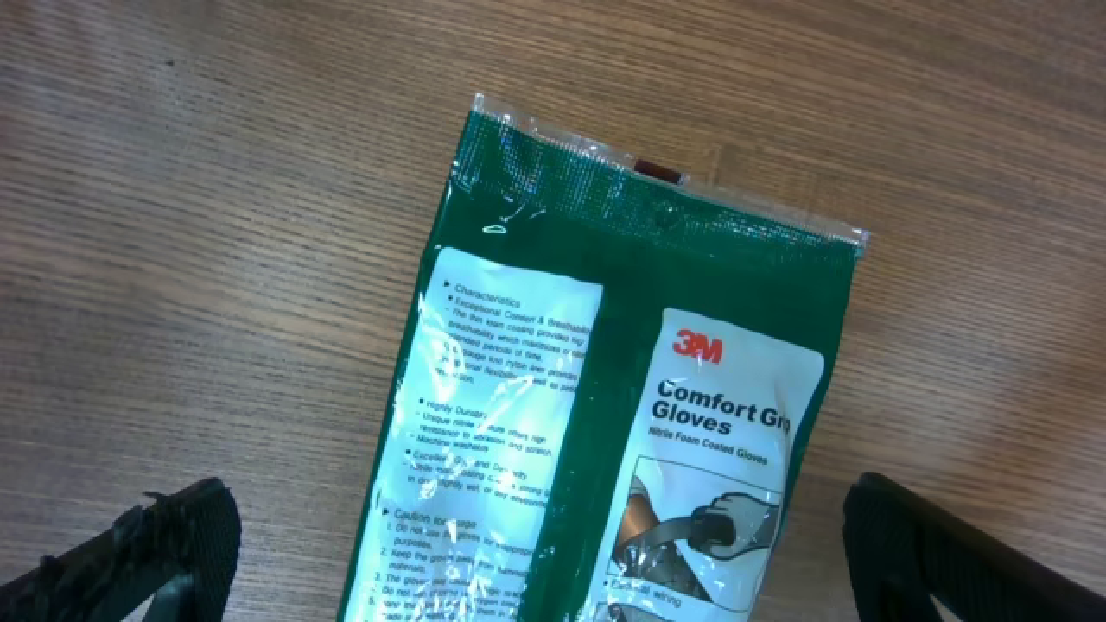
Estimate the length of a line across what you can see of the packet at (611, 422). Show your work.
Actual size ~ 13.4 cm
Endpoints: (399, 353), (794, 482)
Apparent size = sqrt((794 - 399)**2 + (482 - 353)**2) = 416 px
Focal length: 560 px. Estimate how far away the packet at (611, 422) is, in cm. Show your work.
Distance from the camera = focal length * actual size / apparent size = 560 * 13.4 / 416 = 18.0 cm
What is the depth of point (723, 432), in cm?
17.6
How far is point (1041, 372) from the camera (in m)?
0.21
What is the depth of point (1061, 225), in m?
0.21
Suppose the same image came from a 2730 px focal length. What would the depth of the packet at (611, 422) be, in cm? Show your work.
Distance from the camera = focal length * actual size / apparent size = 2730 * 13.4 / 416 = 87.9 cm
